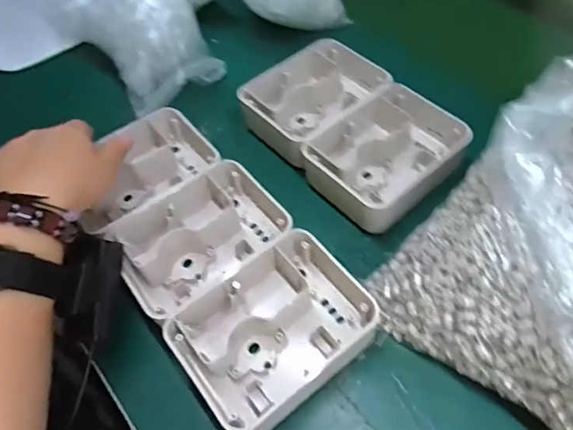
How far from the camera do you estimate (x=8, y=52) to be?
621mm

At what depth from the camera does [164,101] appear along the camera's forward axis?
477 mm

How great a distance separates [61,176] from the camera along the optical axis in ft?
1.059

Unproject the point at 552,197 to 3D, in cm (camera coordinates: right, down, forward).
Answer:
(15.4, -1.0, 26.0)

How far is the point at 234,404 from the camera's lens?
336 mm

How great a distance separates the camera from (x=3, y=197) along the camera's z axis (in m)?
0.298

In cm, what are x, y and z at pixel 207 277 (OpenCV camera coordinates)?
(-6.3, 5.2, 39.0)

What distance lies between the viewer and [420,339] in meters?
0.327

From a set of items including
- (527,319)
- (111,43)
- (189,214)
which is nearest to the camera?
(527,319)

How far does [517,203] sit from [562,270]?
48 millimetres

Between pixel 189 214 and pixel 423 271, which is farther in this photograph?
pixel 189 214

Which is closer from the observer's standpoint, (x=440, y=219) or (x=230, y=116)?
(x=440, y=219)

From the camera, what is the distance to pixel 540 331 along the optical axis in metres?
0.265

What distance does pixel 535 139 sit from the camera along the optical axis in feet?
0.966

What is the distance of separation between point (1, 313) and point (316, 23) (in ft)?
1.435

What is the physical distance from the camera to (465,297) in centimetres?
29.6

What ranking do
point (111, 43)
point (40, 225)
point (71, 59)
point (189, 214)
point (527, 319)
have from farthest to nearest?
point (71, 59), point (111, 43), point (189, 214), point (40, 225), point (527, 319)

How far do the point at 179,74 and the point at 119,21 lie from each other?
101 mm

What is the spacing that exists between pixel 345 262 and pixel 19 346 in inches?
9.13

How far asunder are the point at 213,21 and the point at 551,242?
48.2cm

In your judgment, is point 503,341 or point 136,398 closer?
point 503,341

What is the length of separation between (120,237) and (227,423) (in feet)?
0.557

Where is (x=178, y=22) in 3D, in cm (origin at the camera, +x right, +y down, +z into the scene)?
(-10.4, -18.9, 47.9)
